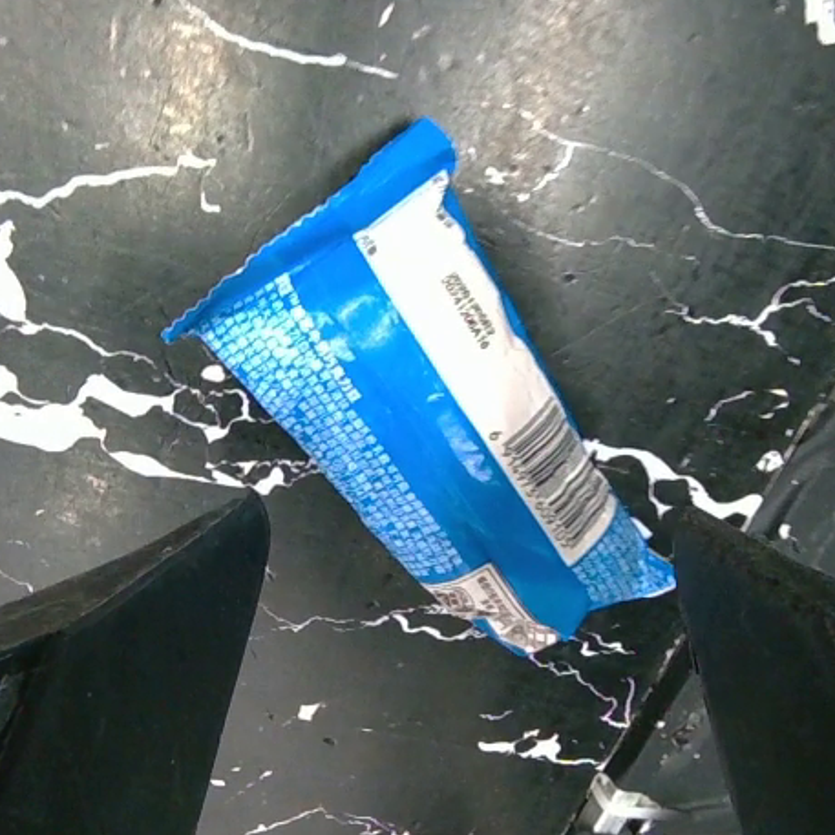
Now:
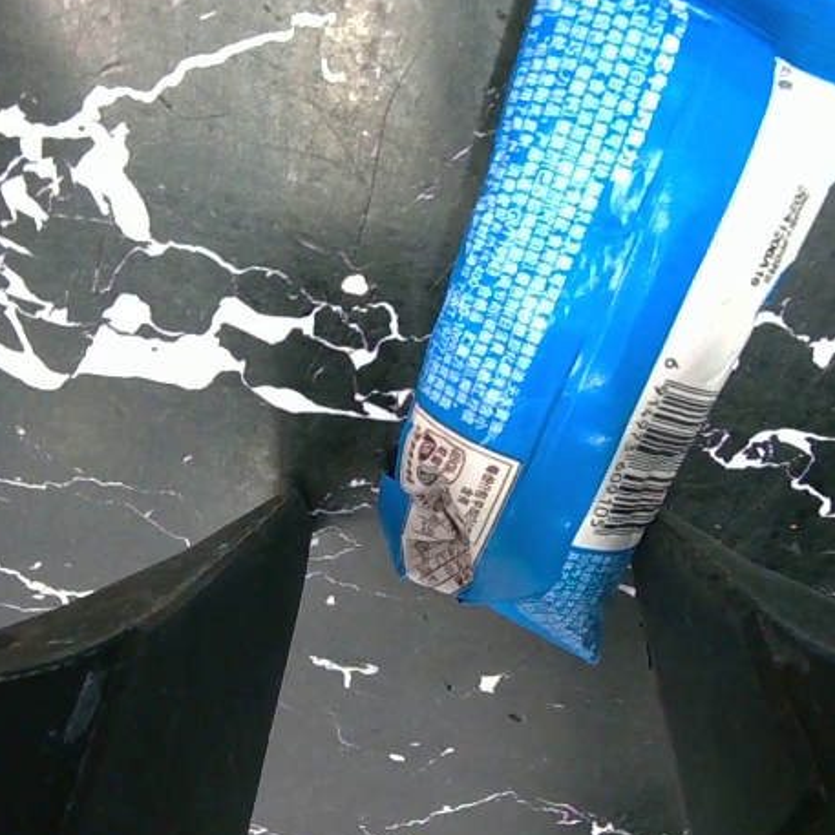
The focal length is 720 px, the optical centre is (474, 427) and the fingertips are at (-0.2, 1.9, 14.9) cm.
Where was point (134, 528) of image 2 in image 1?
out of view
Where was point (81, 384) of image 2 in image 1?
out of view
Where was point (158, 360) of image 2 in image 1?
[19, 424]
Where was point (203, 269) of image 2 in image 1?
[74, 349]
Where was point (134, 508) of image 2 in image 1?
out of view
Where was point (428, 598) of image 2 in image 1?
[258, 638]
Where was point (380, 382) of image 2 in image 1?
[229, 455]
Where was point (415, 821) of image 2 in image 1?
out of view
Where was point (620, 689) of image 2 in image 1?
[420, 713]
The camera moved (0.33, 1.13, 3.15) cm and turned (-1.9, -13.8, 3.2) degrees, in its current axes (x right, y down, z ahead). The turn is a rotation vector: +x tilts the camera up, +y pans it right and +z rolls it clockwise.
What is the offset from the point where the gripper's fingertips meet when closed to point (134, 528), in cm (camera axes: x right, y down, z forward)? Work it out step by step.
Match in image 1: out of view, so can't triangulate
Estimated depth ≈ 15.3 cm
Right of the camera = (x - centre x) × depth / focal length = (134 - 474) × 15.3 / 720 = -7.2 cm
Down from the camera = (y - centre y) × depth / focal length = (528 - 427) × 15.3 / 720 = 2.1 cm
Offset = (right, down, depth) - fingertips = (-7.2, 2.1, 15.3) - (-0.2, 1.9, 14.9) = (-7.0, 0.2, 0.4) cm
Would closing now pinch that exact spot? no
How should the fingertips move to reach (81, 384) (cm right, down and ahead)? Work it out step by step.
Match in image 1: out of view, so can't triangulate
Estimated depth ≈ 13.9 cm
Right of the camera = (x - centre x) × depth / focal length = (81 - 474) × 13.9 / 720 = -7.6 cm
Down from the camera = (y - centre y) × depth / focal length = (384 - 427) × 13.9 / 720 = -0.8 cm
Offset = (right, down, depth) - fingertips = (-7.6, -0.8, 13.9) - (-0.2, 1.9, 14.9) = (-7.4, -2.7, -1.0) cm
Would closing now pinch that exact spot? no
